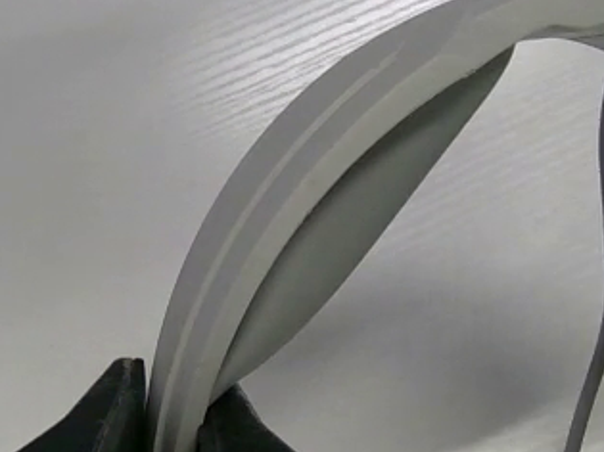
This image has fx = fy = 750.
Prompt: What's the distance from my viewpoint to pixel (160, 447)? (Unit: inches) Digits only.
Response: 4

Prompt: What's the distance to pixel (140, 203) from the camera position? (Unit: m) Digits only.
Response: 0.31

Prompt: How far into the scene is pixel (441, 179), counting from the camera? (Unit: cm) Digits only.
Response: 32

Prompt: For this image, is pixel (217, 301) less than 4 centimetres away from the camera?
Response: no

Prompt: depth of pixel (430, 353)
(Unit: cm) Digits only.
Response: 32

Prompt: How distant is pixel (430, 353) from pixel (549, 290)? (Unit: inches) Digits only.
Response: 2

